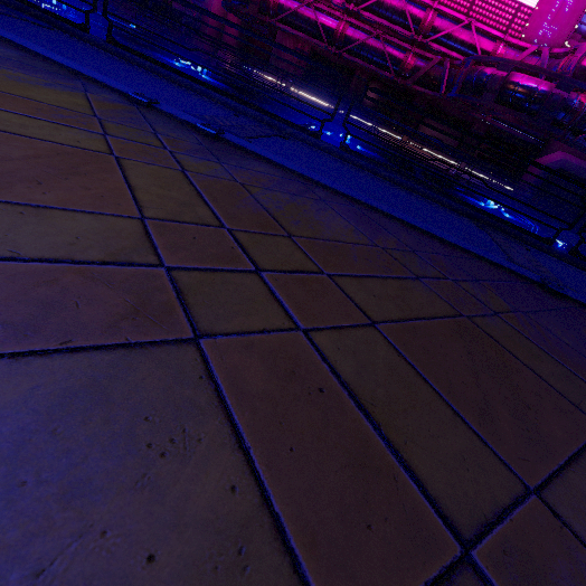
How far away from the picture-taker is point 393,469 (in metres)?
1.05

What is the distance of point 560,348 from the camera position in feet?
7.86

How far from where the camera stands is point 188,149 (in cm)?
319

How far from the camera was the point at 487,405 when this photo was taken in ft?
4.91

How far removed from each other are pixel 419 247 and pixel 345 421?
2.51m

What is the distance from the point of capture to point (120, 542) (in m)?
0.70

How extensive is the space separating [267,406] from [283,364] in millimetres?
210

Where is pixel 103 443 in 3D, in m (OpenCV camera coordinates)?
(-0.42, 0.34, 0.85)

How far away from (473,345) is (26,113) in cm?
317

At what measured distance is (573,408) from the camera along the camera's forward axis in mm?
1736

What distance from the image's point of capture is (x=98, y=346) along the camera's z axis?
107 cm

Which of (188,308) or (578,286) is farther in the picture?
(578,286)

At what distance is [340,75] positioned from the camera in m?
6.78

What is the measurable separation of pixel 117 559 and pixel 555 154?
26.6 m

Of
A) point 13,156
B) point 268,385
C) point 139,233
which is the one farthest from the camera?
point 13,156

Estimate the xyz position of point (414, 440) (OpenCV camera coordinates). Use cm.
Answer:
(41, 49, 118)

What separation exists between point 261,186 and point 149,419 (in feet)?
8.05

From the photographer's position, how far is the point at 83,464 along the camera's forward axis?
2.61 feet

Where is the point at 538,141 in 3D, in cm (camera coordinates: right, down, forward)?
(1862, -1144, 2568)

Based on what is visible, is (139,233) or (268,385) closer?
(268,385)

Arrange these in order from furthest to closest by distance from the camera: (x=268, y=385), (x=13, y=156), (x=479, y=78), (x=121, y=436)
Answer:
(x=479, y=78) → (x=13, y=156) → (x=268, y=385) → (x=121, y=436)

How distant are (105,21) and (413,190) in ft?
65.9
